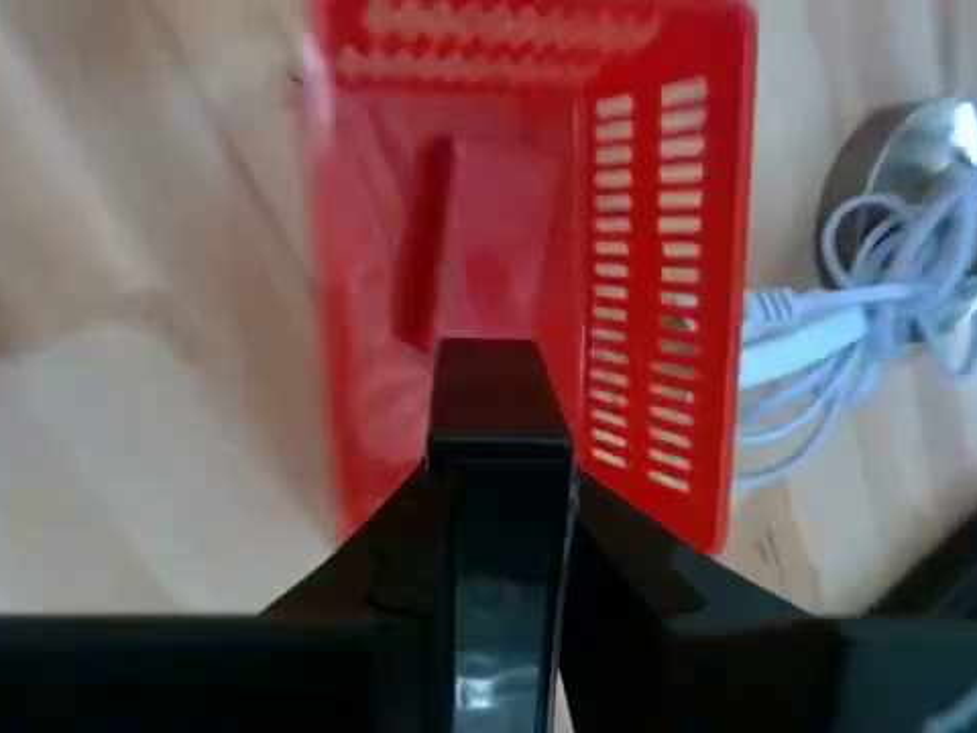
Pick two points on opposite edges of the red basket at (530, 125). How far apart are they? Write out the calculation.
Real span: about 11.6 cm
Edges: (320, 275), (741, 275)
Span in pixels = 741 - 320 = 421 px
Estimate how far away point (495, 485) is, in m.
0.086
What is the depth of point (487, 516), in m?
0.087
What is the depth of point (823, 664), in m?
0.038
